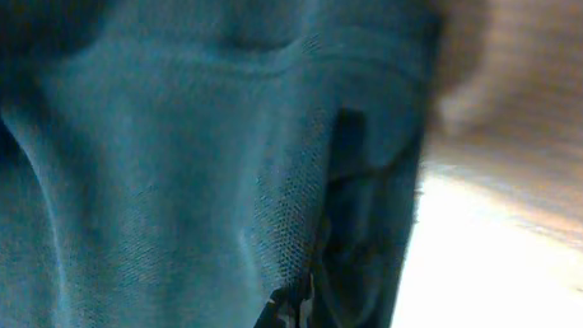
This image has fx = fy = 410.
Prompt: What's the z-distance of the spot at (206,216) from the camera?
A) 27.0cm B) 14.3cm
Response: B

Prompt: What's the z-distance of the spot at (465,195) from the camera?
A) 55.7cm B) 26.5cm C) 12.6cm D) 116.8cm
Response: C

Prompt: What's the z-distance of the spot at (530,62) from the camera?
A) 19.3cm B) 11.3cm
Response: B

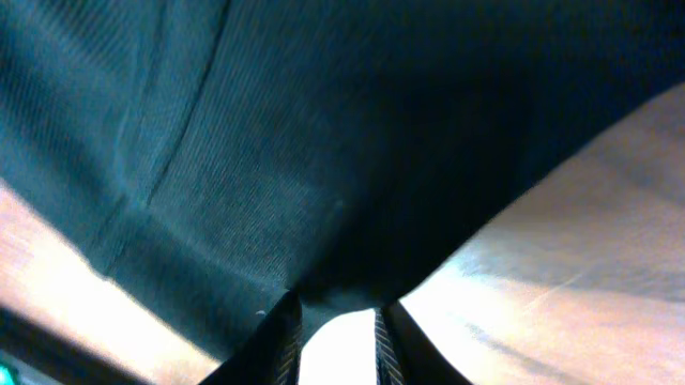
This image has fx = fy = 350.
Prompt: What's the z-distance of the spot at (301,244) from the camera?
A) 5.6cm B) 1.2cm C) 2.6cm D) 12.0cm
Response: D

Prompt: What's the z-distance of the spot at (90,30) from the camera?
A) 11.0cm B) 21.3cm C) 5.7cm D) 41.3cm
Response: A

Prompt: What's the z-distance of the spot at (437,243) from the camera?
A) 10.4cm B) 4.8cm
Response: A

